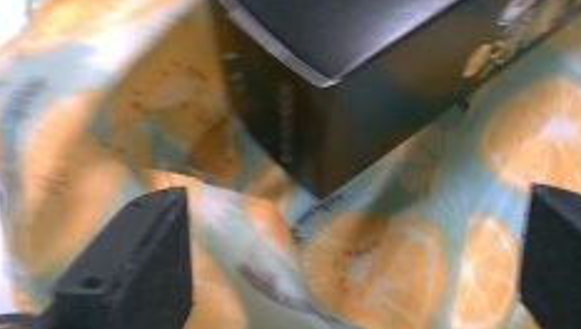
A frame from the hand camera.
farther from lens, the spot at pixel (492, 95) or the orange-print bag at pixel (372, 305) ... The spot at pixel (492, 95).
deeper object, the spot at pixel (410, 312) vs the spot at pixel (43, 120) ... The spot at pixel (410, 312).
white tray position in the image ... No white tray visible.
the spot at pixel (547, 41) z-depth ... 18.9 centimetres.
